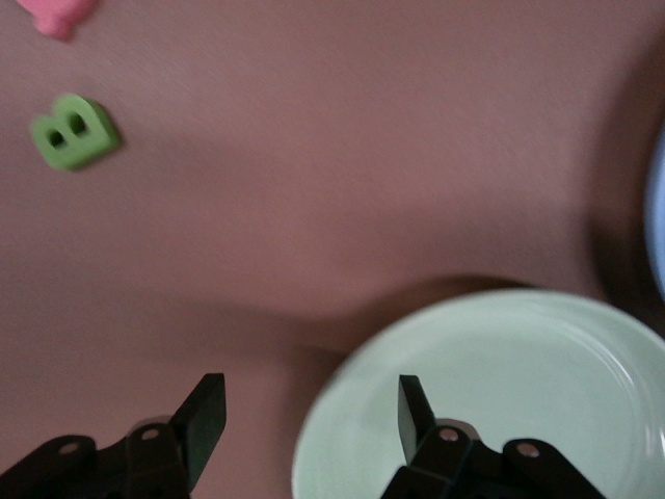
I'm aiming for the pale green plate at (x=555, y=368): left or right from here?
Right.
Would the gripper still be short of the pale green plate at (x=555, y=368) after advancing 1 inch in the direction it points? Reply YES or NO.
YES.
